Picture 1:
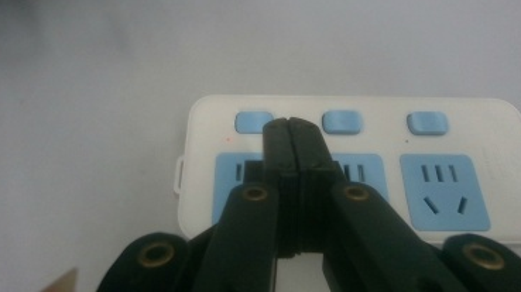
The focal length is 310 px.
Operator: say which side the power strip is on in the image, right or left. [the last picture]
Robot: Right.
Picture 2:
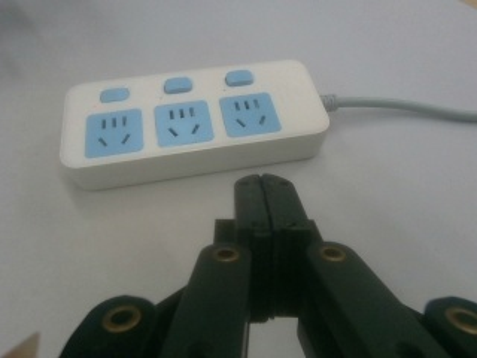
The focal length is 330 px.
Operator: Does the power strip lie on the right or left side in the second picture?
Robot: Left.
